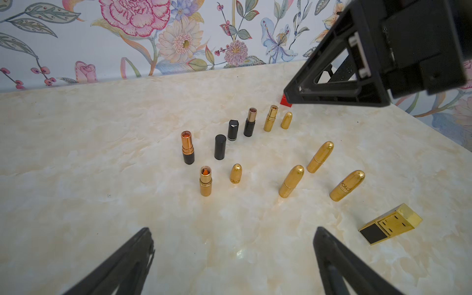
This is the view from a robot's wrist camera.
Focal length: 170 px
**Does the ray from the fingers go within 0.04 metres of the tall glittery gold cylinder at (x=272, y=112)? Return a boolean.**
False

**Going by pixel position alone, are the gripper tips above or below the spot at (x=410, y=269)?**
Above.

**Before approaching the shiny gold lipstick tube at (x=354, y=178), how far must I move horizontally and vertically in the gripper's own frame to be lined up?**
Right: 0.184 metres; down: 0.070 metres.

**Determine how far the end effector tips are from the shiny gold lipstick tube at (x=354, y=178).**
~0.241 metres.

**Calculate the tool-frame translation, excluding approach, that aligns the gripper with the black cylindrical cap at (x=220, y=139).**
Left: 0.024 metres; down: 0.039 metres.

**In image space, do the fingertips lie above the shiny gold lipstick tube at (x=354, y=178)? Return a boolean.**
False.

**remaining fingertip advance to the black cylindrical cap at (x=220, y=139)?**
~0.203 metres.

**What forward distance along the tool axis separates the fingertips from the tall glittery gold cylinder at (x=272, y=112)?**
~0.285 metres.

